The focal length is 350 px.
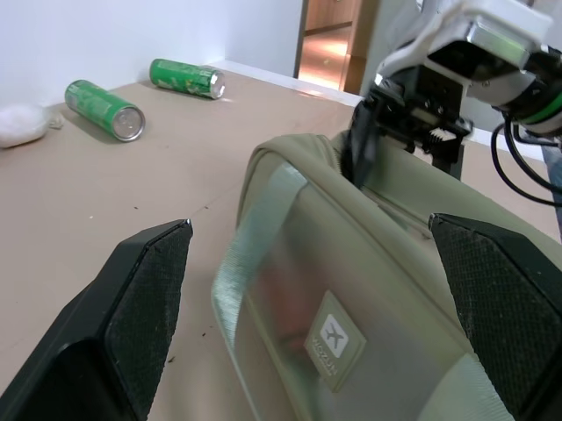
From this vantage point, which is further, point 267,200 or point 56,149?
point 56,149

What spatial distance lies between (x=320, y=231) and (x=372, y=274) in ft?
0.125

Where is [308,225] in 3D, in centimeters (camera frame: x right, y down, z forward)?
(1.4, 0.8, 18.8)

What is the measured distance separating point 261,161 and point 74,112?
49.5 cm

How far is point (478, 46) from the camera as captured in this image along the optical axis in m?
0.177

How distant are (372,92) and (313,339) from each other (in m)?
0.167

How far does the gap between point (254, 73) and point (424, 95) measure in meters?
0.739

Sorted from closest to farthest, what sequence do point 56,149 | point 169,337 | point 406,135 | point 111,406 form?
1. point 111,406
2. point 169,337
3. point 406,135
4. point 56,149

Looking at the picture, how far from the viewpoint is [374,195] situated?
0.247m

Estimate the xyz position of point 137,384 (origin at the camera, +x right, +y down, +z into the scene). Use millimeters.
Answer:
(-28, 33, 65)

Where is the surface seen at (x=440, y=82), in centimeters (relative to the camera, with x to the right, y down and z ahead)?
(10.1, -8.2, 21.9)

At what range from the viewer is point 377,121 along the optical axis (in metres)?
0.241

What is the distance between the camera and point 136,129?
0.509 meters

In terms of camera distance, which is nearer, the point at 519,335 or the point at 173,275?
the point at 519,335

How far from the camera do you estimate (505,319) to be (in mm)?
69

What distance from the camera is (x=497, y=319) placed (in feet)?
0.235

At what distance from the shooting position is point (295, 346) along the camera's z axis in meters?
0.201

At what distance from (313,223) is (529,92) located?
0.193m

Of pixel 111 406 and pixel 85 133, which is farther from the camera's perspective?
pixel 85 133

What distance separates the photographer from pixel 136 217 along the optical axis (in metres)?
0.368

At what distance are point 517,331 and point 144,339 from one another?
72mm

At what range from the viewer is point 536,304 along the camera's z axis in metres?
0.061

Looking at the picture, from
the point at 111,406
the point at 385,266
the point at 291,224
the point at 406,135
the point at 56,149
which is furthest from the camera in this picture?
the point at 56,149
